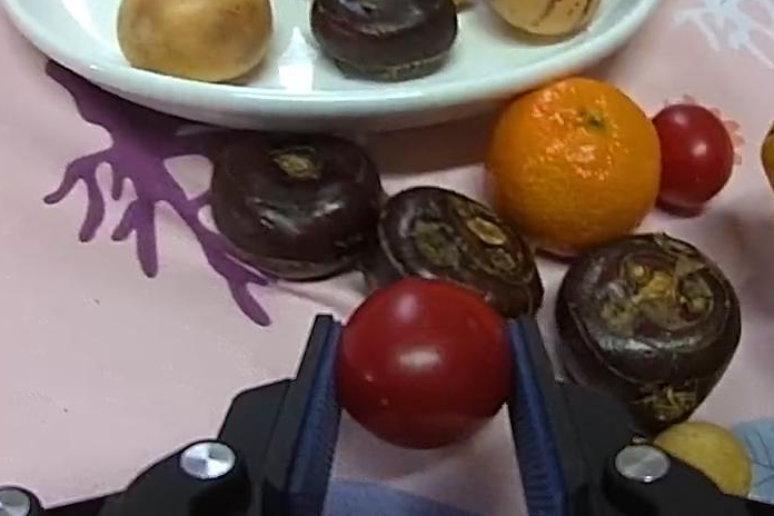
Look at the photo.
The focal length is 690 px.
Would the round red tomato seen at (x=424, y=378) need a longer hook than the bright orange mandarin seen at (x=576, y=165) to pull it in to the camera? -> No
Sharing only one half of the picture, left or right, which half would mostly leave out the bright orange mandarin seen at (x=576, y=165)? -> Left
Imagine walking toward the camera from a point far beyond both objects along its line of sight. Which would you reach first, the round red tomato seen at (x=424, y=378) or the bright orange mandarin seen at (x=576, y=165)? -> The bright orange mandarin
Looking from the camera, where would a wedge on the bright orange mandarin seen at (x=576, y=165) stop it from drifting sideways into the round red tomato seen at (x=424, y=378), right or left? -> Left
